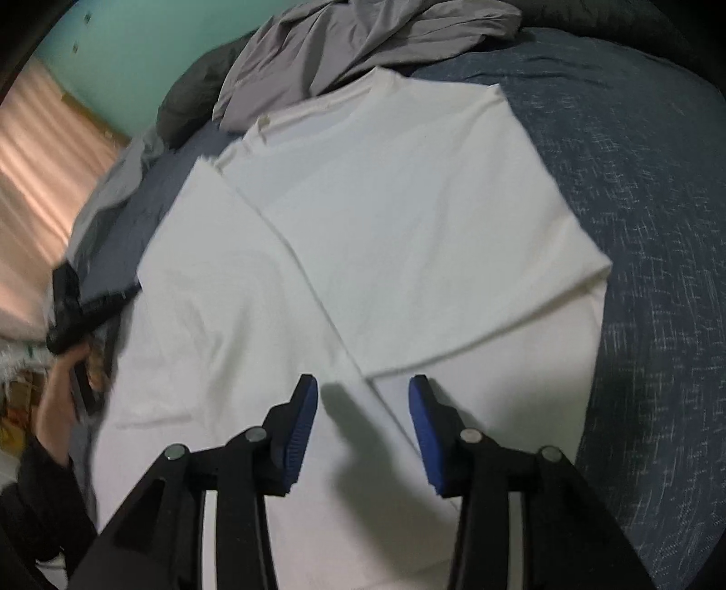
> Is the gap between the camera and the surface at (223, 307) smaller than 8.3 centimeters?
no
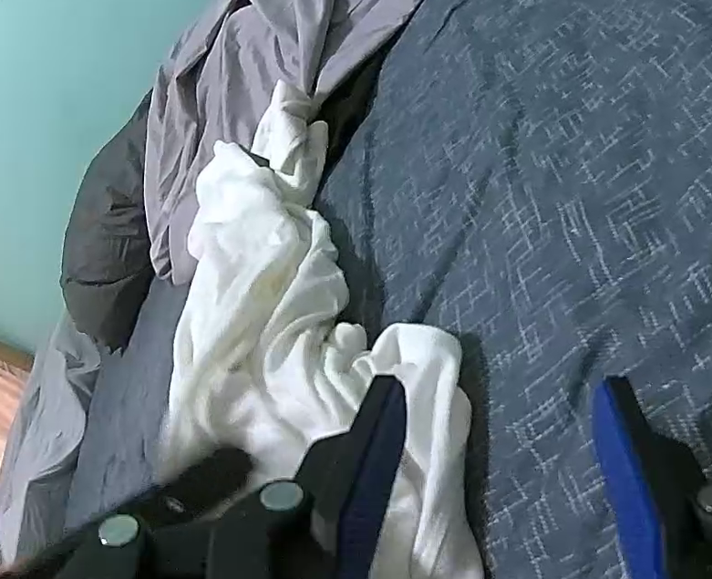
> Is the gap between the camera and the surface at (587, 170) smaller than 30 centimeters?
yes
